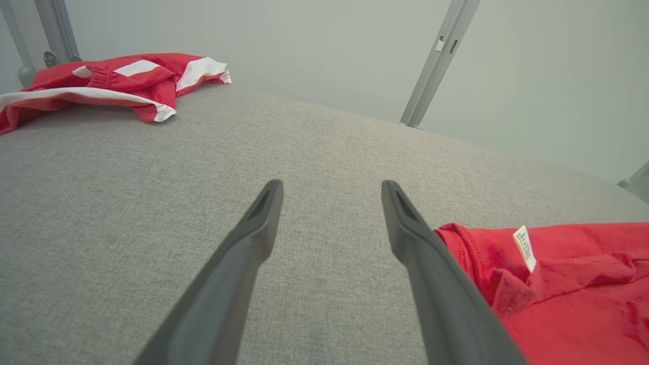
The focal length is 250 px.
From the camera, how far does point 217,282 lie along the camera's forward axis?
6.4 cm

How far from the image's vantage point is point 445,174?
32.0cm

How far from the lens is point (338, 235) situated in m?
0.21

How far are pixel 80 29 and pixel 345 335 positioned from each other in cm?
86.2

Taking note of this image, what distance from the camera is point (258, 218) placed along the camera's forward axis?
0.09m

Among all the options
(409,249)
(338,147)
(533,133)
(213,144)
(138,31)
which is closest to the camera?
(409,249)

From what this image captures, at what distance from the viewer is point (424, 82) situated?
2.135 ft

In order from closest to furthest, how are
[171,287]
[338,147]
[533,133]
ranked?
[171,287] < [338,147] < [533,133]

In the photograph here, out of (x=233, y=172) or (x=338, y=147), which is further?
(x=338, y=147)

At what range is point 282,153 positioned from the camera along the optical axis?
275 mm

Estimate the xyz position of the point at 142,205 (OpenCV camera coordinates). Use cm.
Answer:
(-14.2, 2.5, 18.8)

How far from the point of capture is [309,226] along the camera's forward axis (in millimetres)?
207

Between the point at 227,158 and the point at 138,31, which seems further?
the point at 138,31

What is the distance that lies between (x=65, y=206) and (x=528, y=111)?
0.97m

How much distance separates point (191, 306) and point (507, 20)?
795 mm

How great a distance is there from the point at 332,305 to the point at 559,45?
83.8 centimetres

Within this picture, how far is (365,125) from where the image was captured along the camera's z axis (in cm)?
38.6

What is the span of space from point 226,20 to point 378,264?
627 mm

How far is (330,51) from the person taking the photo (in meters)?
0.61

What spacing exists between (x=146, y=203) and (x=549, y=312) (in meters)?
0.34

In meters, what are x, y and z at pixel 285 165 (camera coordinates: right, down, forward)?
(-0.041, -0.010, 0.260)

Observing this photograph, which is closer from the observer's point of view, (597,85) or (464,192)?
(464,192)

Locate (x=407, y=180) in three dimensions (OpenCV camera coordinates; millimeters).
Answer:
(97, 8, 290)
